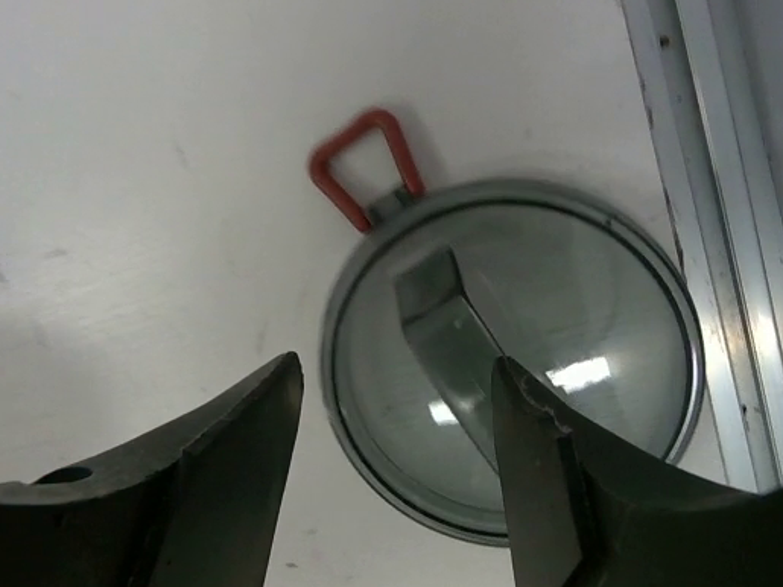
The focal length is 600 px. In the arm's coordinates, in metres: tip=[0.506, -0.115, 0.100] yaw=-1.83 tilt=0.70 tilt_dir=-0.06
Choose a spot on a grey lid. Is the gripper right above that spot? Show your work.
Grey lid: at (566, 288)
Spot straight below the gripper: (422, 325)
Gap right in the image ~ 0.047 m
Gap up in the image ~ 0.006 m
Image right, in the arm's axes = (cos(yaw), sin(yaw)) = (cos(-1.83), sin(-1.83)) = (-0.256, -0.967)
Image up, in the arm's axes = (-sin(yaw), cos(yaw)) = (0.967, -0.256)
Move = gap right * image right + gap up * image up = 0.047 * (-0.256, -0.967) + 0.006 * (0.967, -0.256) = (-0.006, -0.047) m
Goal = tip + move = (0.506, -0.115) + (-0.006, -0.047) = (0.500, -0.162) m
Distance to move = sqrt((-0.006)**2 + (-0.047)**2) = 0.047 m
Lined up (within 0.02 m)? 0.047 >= 0.02, so no
